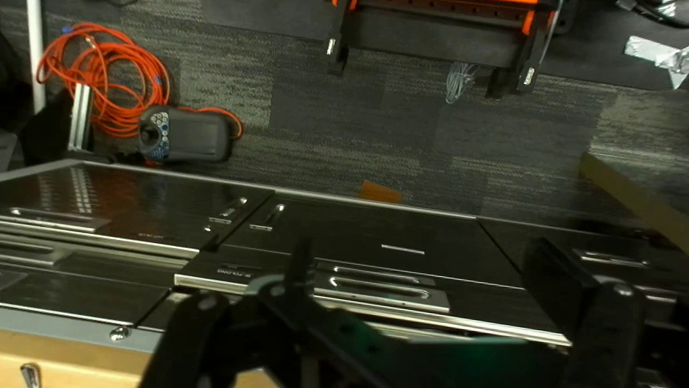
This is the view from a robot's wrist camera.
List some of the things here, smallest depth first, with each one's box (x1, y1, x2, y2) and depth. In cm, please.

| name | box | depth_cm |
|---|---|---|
| coiled orange cable | [36, 23, 243, 139] | 124.0 |
| white pole | [27, 0, 46, 113] | 125.7 |
| orange paper piece | [360, 180, 402, 204] | 128.4 |

